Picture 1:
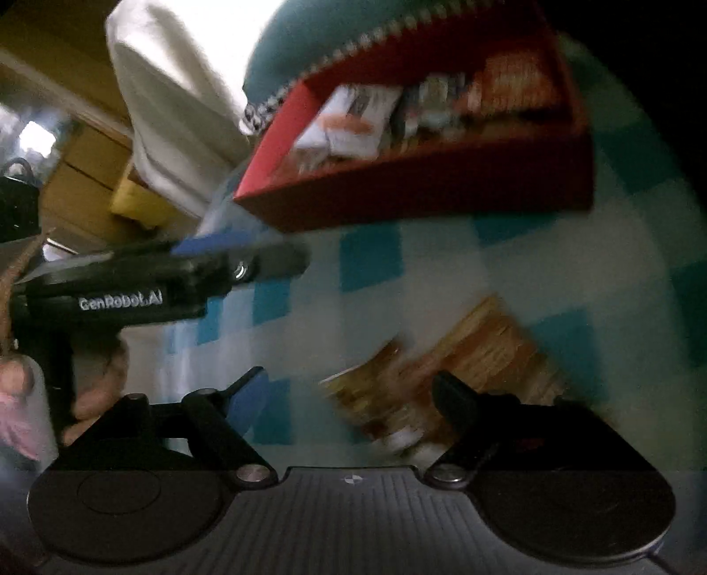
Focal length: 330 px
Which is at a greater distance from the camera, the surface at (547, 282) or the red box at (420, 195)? The red box at (420, 195).
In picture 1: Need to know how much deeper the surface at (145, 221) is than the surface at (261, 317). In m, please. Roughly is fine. 1.04 m.
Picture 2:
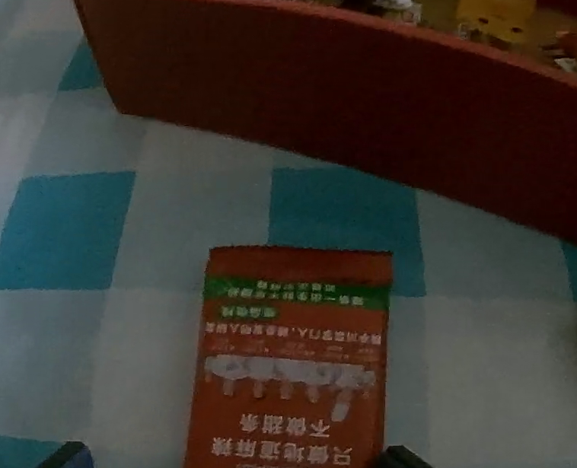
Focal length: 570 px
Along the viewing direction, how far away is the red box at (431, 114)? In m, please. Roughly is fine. 0.18 m.
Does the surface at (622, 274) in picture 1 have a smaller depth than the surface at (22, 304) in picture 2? Yep.
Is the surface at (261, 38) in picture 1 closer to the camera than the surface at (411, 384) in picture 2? Nope.
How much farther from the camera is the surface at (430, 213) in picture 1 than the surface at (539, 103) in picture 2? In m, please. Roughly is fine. 0.06 m.
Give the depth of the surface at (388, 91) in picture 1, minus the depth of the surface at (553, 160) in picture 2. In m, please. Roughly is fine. 0.10 m.
